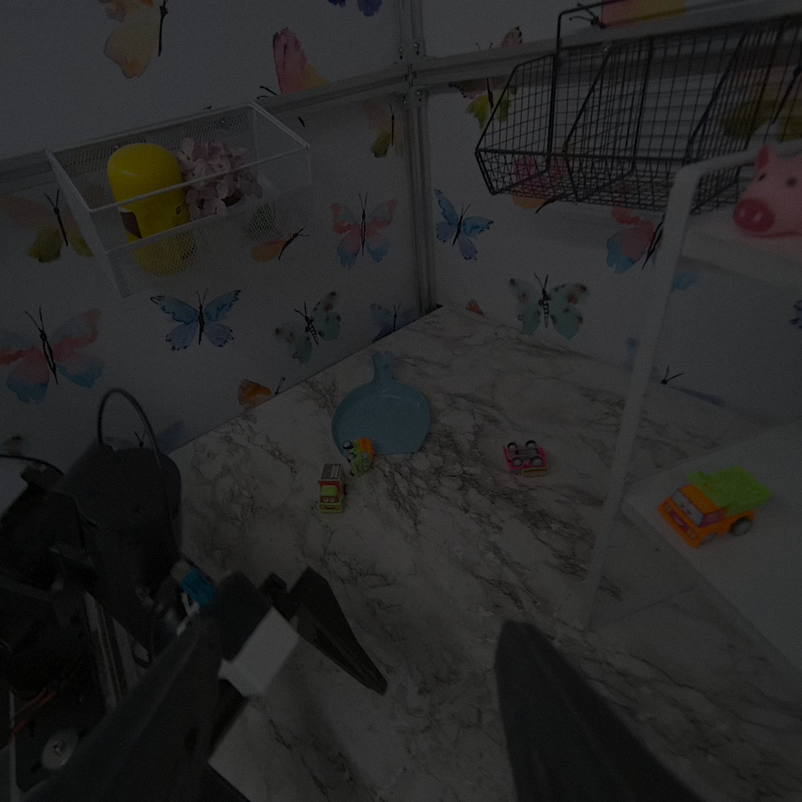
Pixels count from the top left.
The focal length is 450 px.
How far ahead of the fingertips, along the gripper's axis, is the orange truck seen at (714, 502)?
150 millimetres
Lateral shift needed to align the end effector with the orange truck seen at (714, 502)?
Right 215 millimetres
